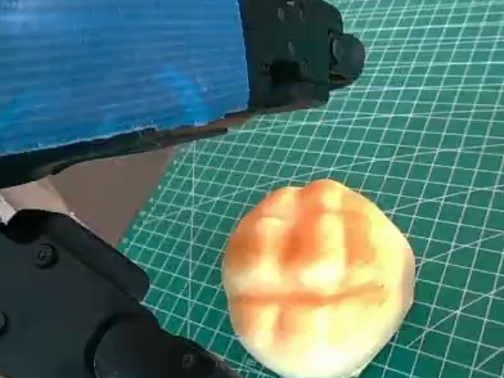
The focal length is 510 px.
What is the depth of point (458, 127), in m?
0.246
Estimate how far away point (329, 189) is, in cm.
20.1
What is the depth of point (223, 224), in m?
0.272
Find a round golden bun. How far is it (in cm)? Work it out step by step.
Location: (316, 279)
Edges: (249, 352), (380, 209)
Apparent span = √((380 - 249)² + (352 - 209)²) = 194 px
Actual span ≈ 7.4 cm
Depth = focal length · actual span / apparent span = 510 · 7.4 / 194 = 19.5 cm
